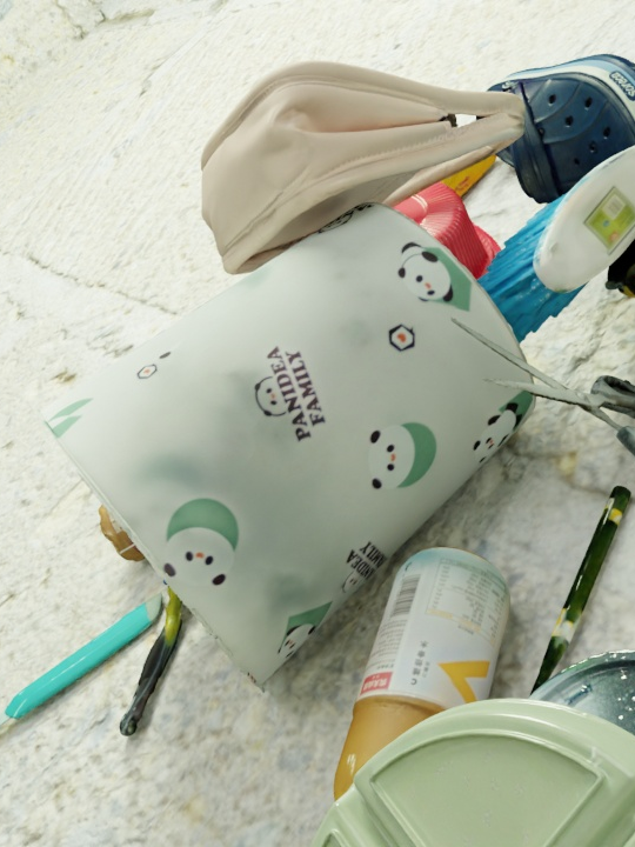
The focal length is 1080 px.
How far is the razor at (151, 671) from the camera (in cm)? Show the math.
Edges: (179, 598), (128, 737)
Physical size across the view ~ 10.7 cm
Apparent size = sqrt((179 - 128)**2 + (737 - 598)**2) = 148 px
Depth = focal length * physical size / apparent size = 1080 * 10.7 / 148 = 78.1 cm
